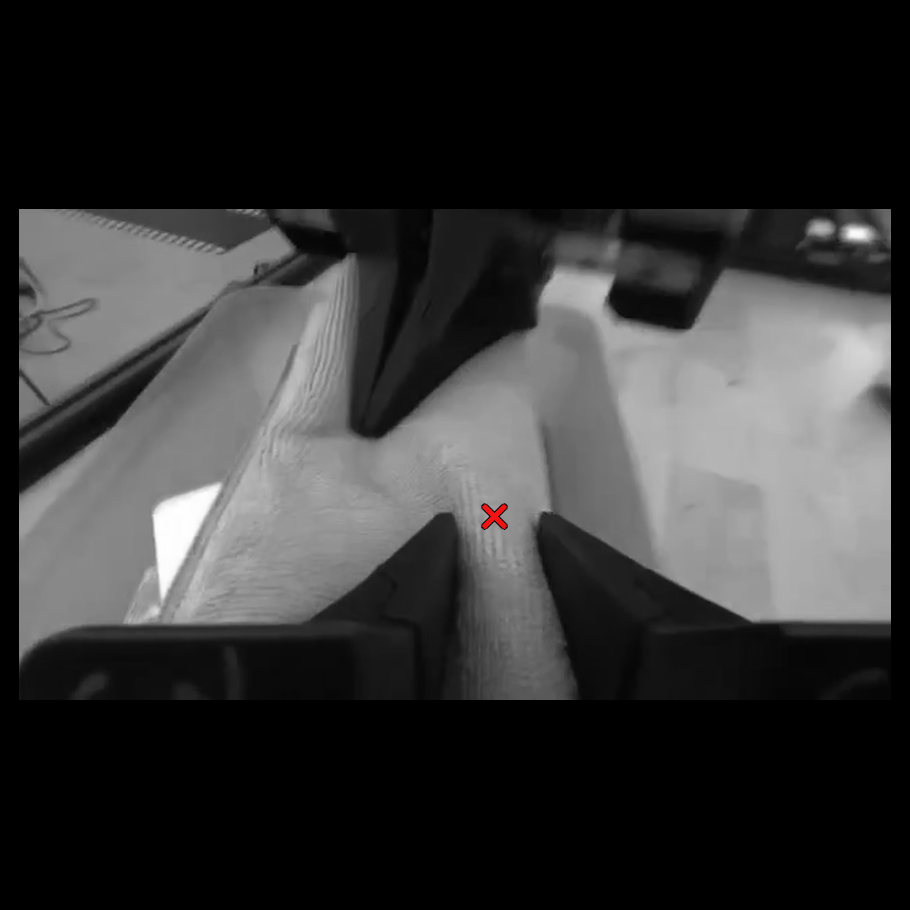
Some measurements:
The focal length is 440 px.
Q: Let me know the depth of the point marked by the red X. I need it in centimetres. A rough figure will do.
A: 10
